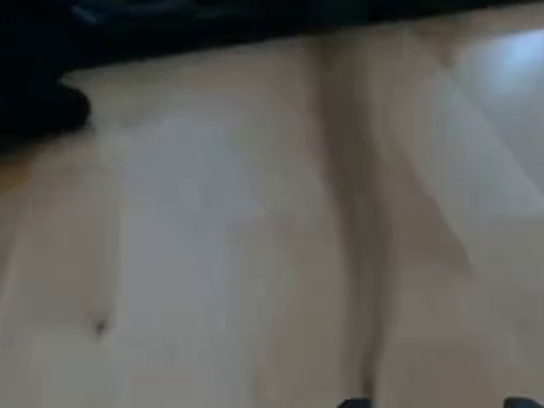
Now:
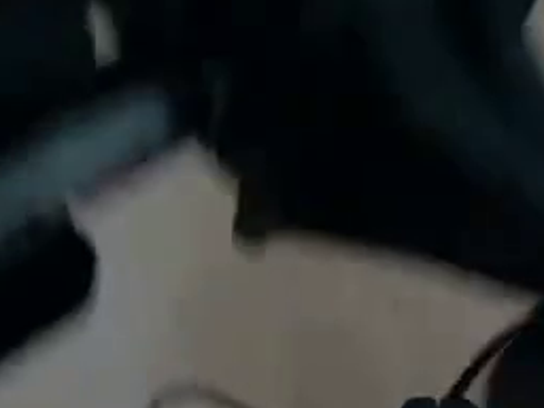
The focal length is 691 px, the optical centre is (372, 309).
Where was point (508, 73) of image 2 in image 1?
moved
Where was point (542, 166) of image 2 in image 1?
moved
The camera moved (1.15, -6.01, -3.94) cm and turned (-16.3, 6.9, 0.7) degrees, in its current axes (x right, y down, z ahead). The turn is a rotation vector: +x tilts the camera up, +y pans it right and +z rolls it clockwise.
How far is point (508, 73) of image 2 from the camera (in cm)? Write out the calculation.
In image 1: it moved, so can't triangulate
Estimated depth: about 11.7 cm
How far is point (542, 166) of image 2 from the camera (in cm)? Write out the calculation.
In image 1: it moved, so can't triangulate
Estimated depth: about 11.5 cm
